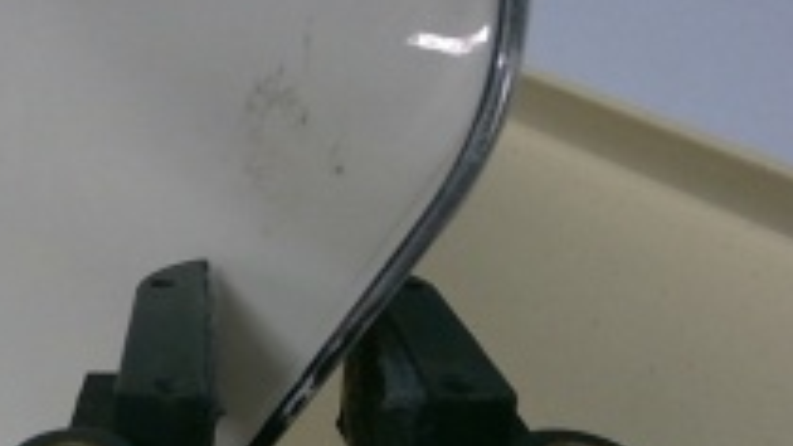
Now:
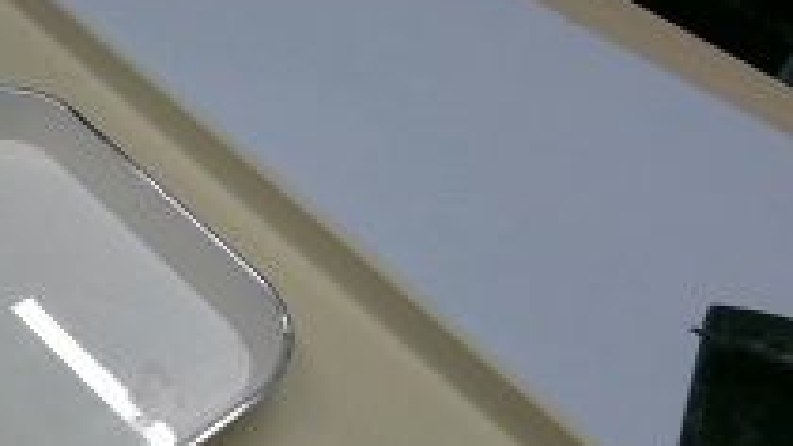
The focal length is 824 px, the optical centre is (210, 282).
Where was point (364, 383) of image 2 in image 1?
[631, 256]
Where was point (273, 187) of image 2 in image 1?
hidden
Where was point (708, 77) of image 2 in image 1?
out of view
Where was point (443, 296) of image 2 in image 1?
[705, 107]
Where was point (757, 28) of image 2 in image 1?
out of view
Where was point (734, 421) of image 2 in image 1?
on the gripper
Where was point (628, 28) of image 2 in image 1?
out of view
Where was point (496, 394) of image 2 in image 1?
out of view
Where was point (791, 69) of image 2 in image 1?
out of view
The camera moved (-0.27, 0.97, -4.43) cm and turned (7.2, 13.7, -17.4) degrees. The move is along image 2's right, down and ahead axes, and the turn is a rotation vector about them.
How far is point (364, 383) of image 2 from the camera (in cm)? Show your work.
Match in image 1: (631, 256)
Lens distortion: small
Corrected for the turn = (631, 256) rotated by (-7.2, -13.7, 17.4) degrees = (386, 446)
Disparity in y = 446 - 383 = 63 px
Pixels from centre = 446 - 282 = 164 px
Depth = (focal length * move down - pixels from centre * move ahead) / disparity = (824 * 0.97 - 164 * (-4.43)) / 63 = (799.28 - (-726.52)) / 63 = 1525.8 / 63 = 24.2 cm
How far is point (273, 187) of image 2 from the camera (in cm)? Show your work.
Match in image 1: hidden, so can't triangulate
Depth ~ 27.8 cm
